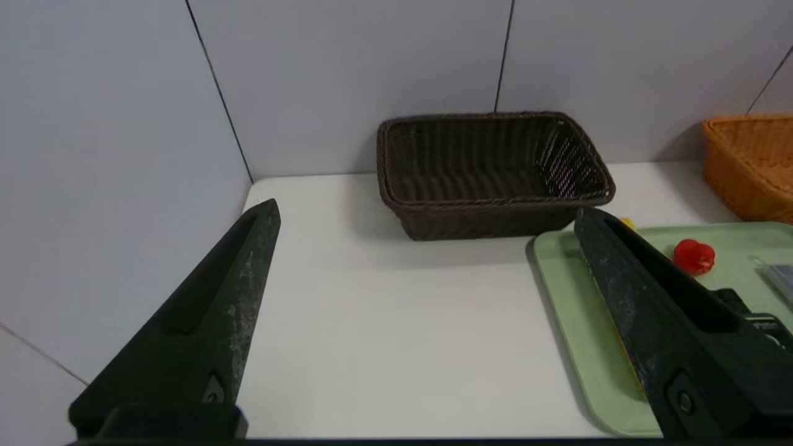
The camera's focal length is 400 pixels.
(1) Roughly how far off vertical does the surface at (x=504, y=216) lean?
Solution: About 25 degrees
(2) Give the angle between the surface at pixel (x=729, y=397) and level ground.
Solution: About 89 degrees
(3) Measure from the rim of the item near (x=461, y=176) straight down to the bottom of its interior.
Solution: About 9.1 cm
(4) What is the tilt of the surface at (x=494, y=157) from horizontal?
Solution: About 82 degrees
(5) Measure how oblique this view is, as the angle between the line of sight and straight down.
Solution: About 44 degrees
